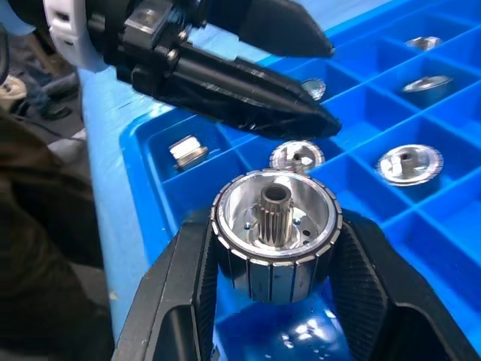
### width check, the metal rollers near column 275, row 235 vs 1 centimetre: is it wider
Yes.

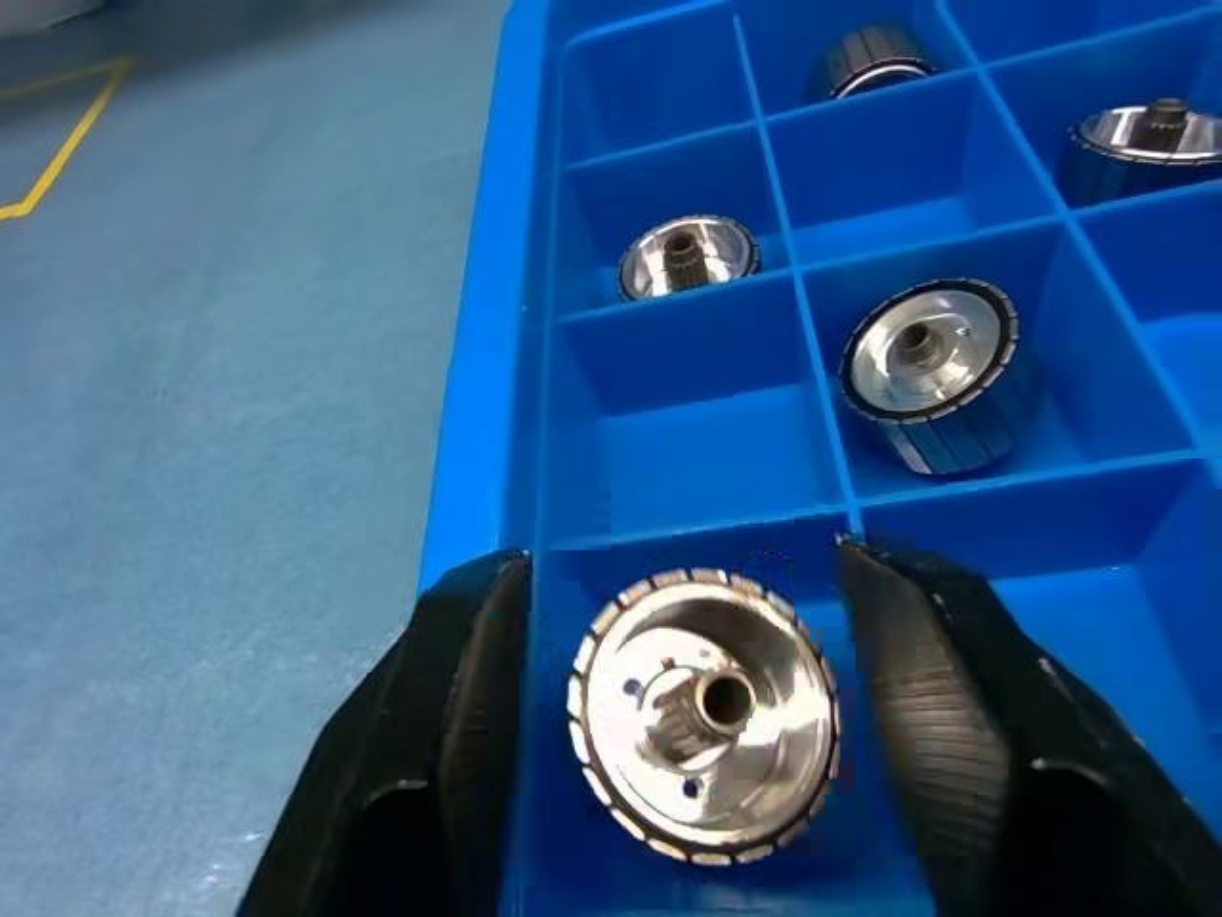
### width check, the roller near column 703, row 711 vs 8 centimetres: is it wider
No.

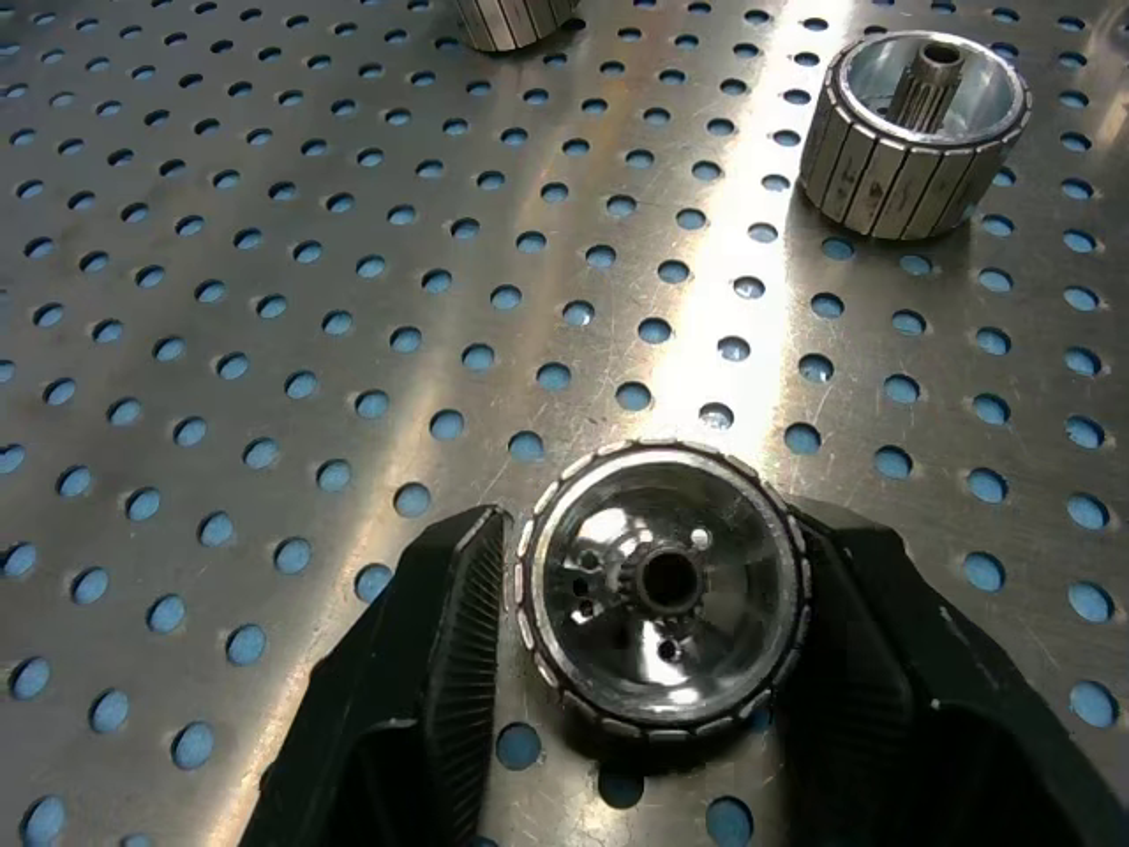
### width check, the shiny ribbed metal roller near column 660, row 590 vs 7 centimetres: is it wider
No.

